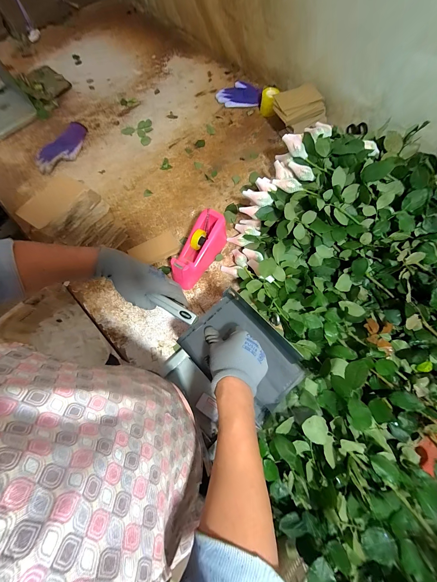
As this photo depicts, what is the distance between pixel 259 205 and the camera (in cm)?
59.7

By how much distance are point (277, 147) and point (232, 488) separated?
91.0cm

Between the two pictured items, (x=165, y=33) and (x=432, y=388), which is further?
(x=165, y=33)

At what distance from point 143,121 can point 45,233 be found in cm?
56.8

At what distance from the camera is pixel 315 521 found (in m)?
0.41

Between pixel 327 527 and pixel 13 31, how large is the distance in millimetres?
1757

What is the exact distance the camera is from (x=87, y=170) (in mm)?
754

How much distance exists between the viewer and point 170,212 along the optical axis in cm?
71.3

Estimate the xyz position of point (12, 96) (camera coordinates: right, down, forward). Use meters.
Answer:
(-0.709, -0.669, 0.794)

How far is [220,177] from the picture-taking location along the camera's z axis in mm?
753

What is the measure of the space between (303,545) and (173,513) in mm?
310

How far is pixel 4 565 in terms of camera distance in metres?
0.12

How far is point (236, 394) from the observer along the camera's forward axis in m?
0.32

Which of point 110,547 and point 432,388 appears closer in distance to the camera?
point 110,547

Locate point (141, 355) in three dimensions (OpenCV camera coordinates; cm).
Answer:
(-19.3, 16.3, 58.0)

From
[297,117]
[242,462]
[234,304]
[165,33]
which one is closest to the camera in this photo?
[242,462]

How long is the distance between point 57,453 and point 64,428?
0.03m

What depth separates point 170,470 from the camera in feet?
0.88

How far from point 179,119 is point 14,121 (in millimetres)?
554

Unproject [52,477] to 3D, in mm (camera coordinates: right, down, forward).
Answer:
(-119, 134, 166)

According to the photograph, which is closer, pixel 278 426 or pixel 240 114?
pixel 278 426

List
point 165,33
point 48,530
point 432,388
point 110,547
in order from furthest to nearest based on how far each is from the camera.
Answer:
point 165,33 → point 432,388 → point 110,547 → point 48,530

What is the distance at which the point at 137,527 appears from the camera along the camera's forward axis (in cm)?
18.9
